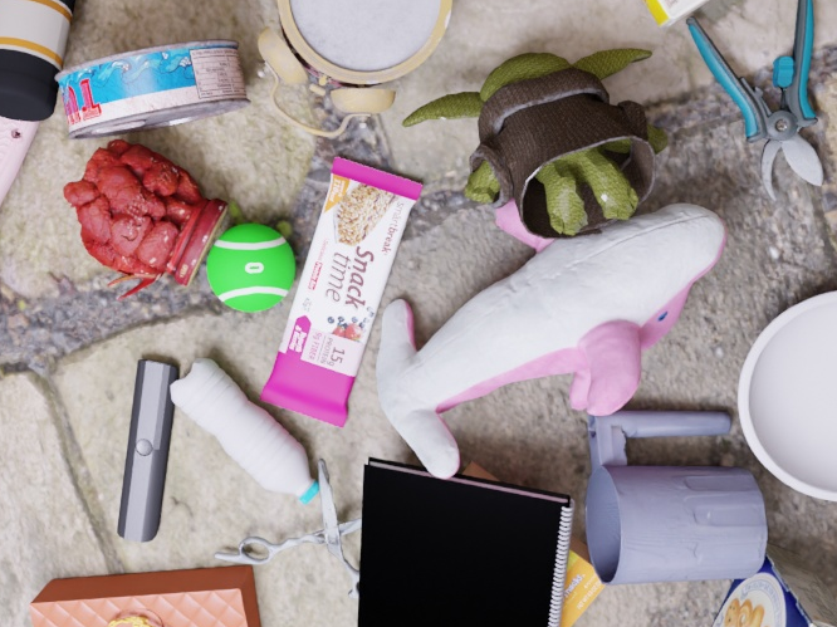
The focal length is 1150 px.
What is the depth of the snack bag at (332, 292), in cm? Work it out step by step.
Opposite edges: (380, 169), (299, 413)
Real span: about 19.4 cm
Span in pixels = sqrt((380 - 299)^2 + (413 - 169)^2) = 257 px
Depth = focal length * real span / span in pixels = 1150 * 19.4 / 257 = 86.8 cm
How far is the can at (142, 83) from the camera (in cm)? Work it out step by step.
Opposite edges: (63, 103), (242, 73)
Real span: about 12.7 cm
Span in pixels = sqrt((242 - 63)^2 + (103 - 73)^2) = 181 px
Depth = focal length * real span / span in pixels = 1150 * 12.7 / 181 = 80.7 cm
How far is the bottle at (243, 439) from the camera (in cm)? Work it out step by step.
Opposite edges: (184, 375), (314, 496)
Real span: about 13.5 cm
Span in pixels = sqrt((314 - 184)^2 + (496 - 375)^2) = 178 px
Depth = focal length * real span / span in pixels = 1150 * 13.5 / 178 = 87.2 cm
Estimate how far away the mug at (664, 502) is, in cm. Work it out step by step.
Opposite edges: (585, 498), (764, 498)
Real span: about 12.7 cm
Span in pixels = 764 - 585 = 179 px
Depth = focal length * real span / span in pixels = 1150 * 12.7 / 179 = 81.6 cm
